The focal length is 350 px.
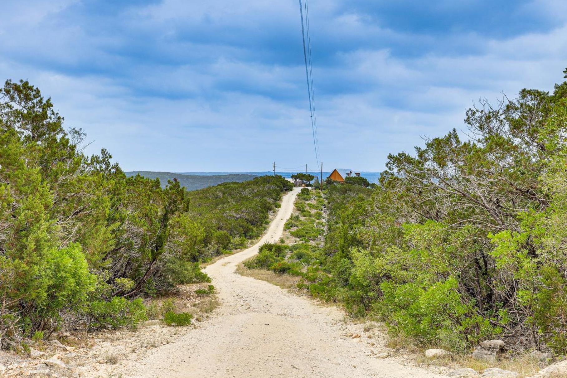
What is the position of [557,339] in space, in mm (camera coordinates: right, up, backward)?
(4654, -2558, -6068)

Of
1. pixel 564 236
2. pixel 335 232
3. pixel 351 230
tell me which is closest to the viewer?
pixel 564 236

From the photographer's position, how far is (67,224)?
334 inches

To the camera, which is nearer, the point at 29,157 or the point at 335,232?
the point at 29,157

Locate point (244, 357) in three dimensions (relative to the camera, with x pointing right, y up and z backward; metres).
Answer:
(-0.87, -3.72, -7.85)

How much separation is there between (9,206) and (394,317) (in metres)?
8.75

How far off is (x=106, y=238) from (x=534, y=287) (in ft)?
32.8

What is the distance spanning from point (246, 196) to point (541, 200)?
47024mm

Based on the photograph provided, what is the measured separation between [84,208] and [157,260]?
6.13 m

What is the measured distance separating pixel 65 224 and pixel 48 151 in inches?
80.0

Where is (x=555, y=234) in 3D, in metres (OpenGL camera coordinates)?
(4.28, -0.72, -5.59)

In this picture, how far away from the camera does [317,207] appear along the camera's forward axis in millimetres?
50140

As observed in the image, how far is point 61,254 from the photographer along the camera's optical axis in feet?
23.5

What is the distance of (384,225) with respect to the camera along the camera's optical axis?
40.1 feet

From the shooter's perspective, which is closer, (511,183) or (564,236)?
(564,236)

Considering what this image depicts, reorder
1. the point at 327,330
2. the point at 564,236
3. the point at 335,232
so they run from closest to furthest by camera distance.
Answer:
the point at 564,236, the point at 327,330, the point at 335,232

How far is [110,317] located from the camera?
31.7ft

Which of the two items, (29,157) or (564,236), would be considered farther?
(29,157)

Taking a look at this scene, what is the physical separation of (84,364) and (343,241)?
1159cm

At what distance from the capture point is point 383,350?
343 inches

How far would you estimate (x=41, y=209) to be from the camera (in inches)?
267

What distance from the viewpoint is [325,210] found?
48620 millimetres

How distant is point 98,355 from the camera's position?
24.1 feet
